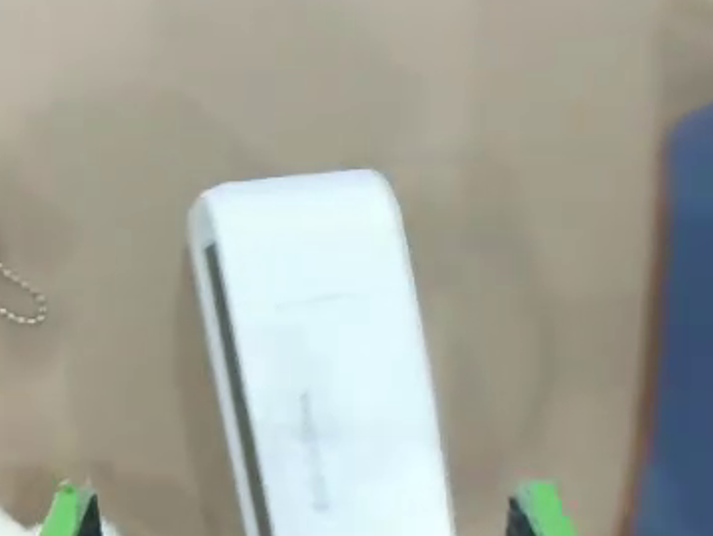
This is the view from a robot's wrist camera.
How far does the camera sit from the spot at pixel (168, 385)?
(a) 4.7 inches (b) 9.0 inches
b
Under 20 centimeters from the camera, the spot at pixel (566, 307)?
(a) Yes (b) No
b
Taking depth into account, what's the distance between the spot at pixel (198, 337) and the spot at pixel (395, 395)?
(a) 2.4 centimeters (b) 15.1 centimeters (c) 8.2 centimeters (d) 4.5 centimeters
c
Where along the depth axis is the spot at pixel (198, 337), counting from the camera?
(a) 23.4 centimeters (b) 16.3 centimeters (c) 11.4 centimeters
a
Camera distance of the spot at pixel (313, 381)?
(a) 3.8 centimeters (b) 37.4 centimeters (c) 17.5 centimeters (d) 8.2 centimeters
c
